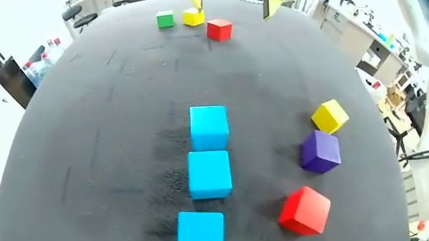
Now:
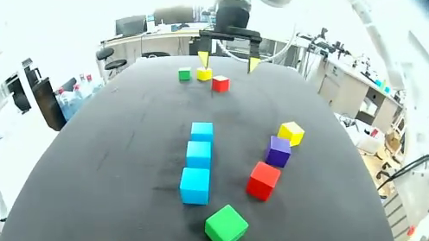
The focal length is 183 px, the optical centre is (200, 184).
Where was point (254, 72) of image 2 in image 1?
[258, 15]
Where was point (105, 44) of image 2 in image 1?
[72, 3]
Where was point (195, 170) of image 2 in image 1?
[210, 218]
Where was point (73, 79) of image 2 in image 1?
[41, 47]
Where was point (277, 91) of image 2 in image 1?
[293, 41]
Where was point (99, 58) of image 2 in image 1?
[65, 18]
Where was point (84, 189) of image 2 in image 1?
[56, 235]
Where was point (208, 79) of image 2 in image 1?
[200, 24]
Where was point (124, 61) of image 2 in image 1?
[95, 15]
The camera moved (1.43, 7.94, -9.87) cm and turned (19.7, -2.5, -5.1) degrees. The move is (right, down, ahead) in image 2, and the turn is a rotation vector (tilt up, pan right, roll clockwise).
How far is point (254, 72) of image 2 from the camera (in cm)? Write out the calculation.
Match in image 1: (258, 15)
Lens distortion: too large to triangulate
Depth by eye ≈ 50.0 cm
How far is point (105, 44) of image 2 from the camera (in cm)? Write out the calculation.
Match in image 1: (72, 3)
Lens distortion: too large to triangulate
Depth by eye ≈ 184.1 cm
